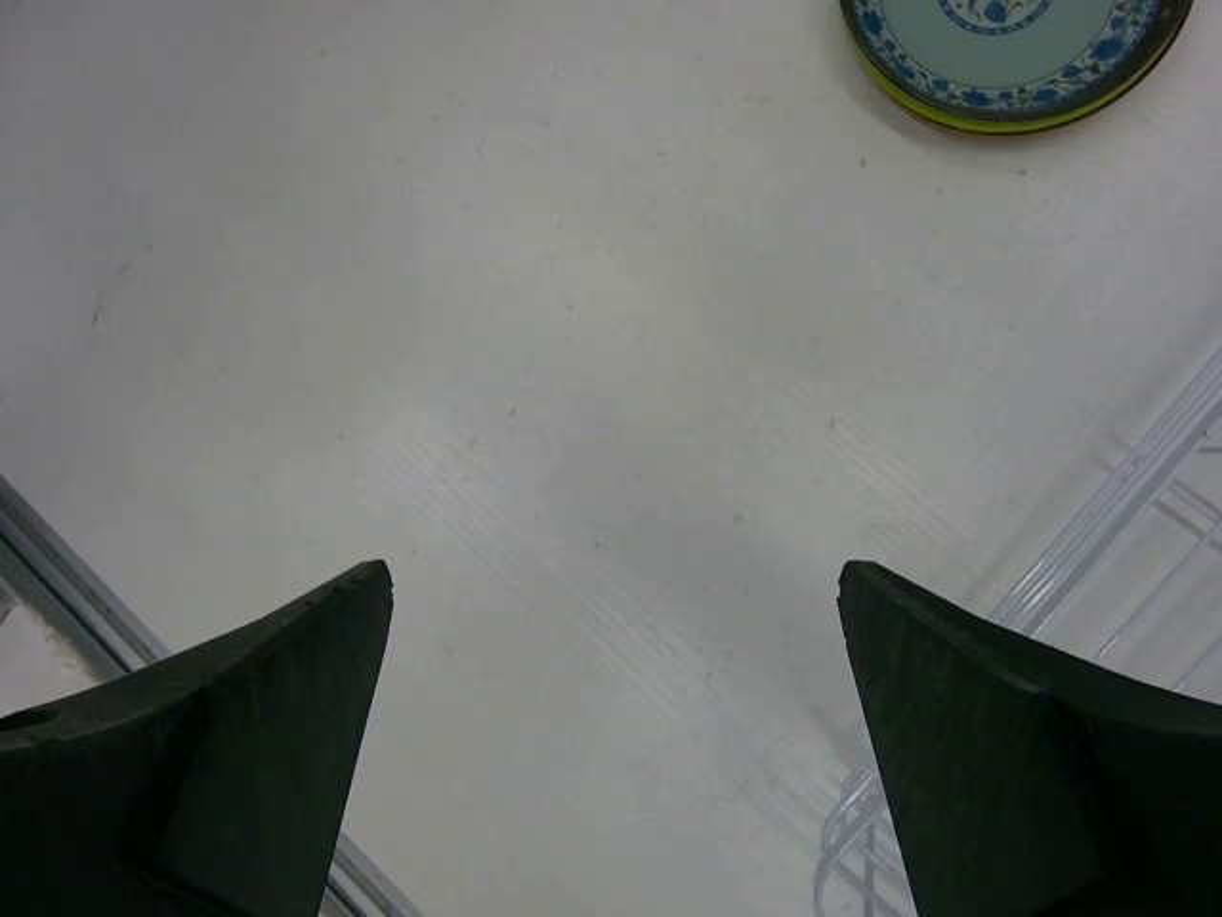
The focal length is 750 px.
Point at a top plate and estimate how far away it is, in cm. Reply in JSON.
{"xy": [974, 65], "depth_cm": 34.1}
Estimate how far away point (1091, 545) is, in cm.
33.6
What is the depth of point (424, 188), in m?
0.409
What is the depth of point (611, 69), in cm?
39.2
